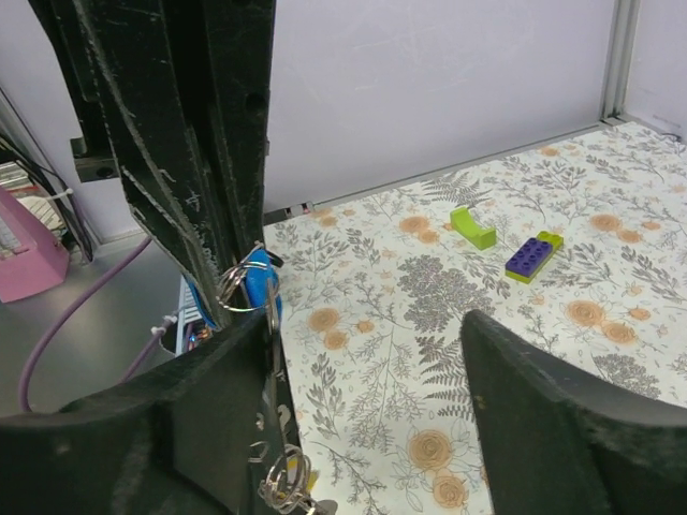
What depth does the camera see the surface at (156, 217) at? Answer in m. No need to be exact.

0.19

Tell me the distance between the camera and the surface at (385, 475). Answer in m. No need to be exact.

0.41

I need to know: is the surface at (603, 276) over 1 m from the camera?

no

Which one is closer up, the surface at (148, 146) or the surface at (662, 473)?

surface at (662, 473)

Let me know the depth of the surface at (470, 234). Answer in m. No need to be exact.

0.64

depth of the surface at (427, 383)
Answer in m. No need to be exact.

0.47

